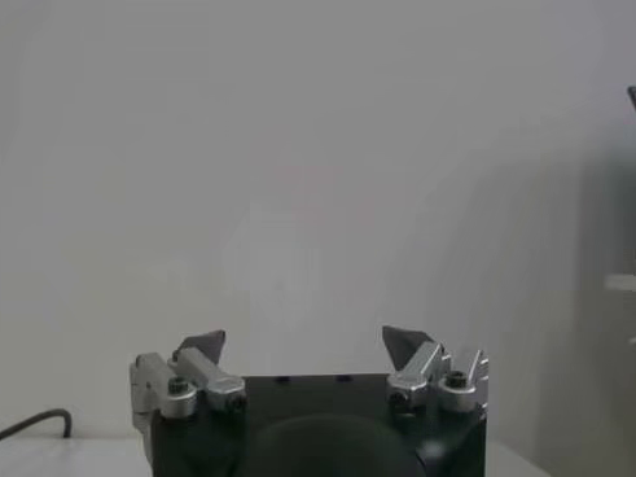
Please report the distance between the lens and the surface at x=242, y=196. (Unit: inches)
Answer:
19.8
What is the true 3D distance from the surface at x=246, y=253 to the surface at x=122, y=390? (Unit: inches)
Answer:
8.2
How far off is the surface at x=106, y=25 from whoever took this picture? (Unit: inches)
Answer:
18.8
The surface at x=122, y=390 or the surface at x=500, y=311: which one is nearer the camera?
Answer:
surface at x=122, y=390
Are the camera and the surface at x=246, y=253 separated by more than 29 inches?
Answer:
No
